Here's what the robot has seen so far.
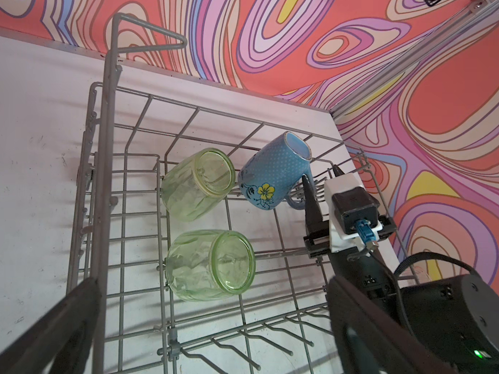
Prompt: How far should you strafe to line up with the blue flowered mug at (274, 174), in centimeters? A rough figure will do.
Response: right by 9 cm

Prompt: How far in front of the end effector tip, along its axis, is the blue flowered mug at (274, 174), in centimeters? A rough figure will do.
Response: about 24 cm

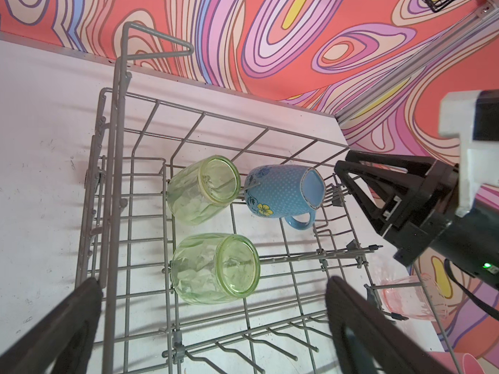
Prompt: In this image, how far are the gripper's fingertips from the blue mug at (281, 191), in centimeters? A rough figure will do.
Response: about 27 cm

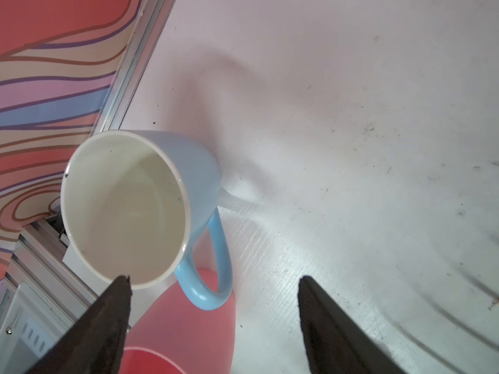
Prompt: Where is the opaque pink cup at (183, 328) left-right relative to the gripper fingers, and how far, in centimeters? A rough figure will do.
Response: left by 2 cm

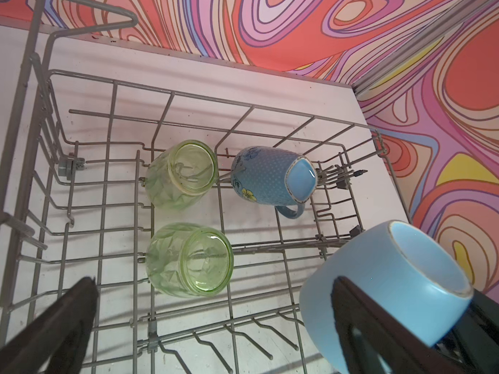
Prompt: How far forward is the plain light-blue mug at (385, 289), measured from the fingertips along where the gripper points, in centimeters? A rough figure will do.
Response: about 4 cm

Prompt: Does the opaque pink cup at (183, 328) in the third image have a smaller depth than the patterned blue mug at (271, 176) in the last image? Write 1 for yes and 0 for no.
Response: 1

